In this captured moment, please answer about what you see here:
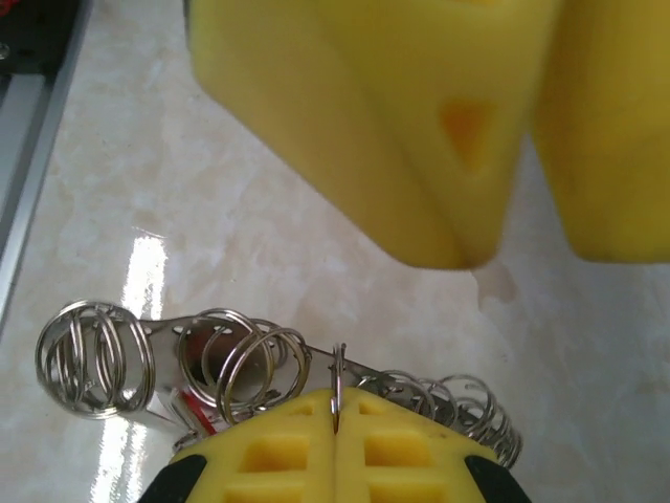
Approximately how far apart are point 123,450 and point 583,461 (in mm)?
235

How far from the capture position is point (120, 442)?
0.665ft

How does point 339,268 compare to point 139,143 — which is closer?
point 339,268

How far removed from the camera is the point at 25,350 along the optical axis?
21.7 centimetres

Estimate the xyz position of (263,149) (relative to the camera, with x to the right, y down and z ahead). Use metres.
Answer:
(-0.049, -0.072, 0.278)

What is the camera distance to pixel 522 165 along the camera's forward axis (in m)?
0.287

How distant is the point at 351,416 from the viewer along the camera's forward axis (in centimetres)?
7.7

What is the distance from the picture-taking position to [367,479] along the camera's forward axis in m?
0.059

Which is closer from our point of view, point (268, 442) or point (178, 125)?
point (268, 442)

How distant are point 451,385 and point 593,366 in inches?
3.33

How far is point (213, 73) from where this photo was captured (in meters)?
0.044

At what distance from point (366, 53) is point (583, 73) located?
0.140 feet

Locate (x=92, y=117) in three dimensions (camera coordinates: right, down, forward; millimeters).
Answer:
(-166, -95, 279)

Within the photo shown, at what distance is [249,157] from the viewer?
27.4cm

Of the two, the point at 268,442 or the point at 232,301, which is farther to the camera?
the point at 232,301

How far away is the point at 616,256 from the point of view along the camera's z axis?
0.055 m

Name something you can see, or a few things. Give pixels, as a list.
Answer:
- keyring (225, 356)
